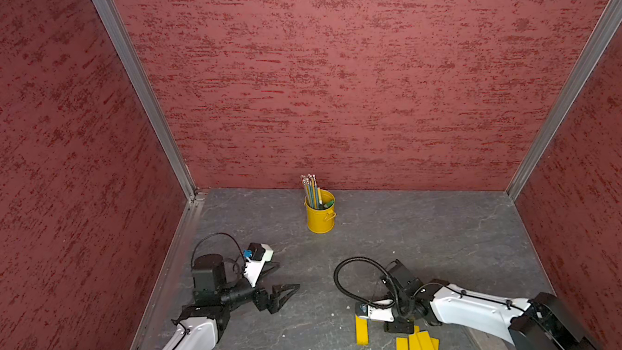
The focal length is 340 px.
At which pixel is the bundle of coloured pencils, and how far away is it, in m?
(312, 193), 1.040 m
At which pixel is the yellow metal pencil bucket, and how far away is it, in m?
(320, 219), 1.061 m
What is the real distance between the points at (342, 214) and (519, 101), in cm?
64.1
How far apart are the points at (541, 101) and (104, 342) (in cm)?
134.7
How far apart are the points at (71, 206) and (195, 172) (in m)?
0.52
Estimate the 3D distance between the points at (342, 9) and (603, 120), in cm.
71.2
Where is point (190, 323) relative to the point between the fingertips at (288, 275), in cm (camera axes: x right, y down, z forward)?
-14.1, 5.0, -23.1
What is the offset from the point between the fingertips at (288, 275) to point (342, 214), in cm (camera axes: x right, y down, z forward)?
13.7, -15.9, 34.8
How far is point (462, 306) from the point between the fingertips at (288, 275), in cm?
41.3
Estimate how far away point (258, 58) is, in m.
0.89
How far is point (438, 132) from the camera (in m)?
1.07
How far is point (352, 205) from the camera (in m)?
1.21
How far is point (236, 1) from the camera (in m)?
0.79
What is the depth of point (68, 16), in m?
0.70
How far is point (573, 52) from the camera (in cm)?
88.8
